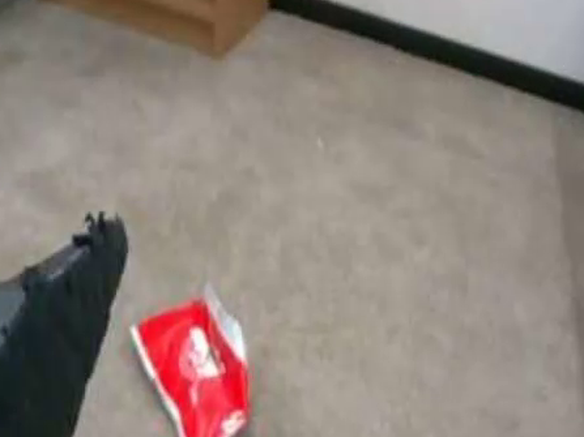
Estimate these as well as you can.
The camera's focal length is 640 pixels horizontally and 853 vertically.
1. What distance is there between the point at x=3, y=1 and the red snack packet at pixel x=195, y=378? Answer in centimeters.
About 89.1 cm
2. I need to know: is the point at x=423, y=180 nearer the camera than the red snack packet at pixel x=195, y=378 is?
No
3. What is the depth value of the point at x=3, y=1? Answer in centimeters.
About 126.2 cm
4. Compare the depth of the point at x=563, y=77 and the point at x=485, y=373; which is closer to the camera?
The point at x=485, y=373
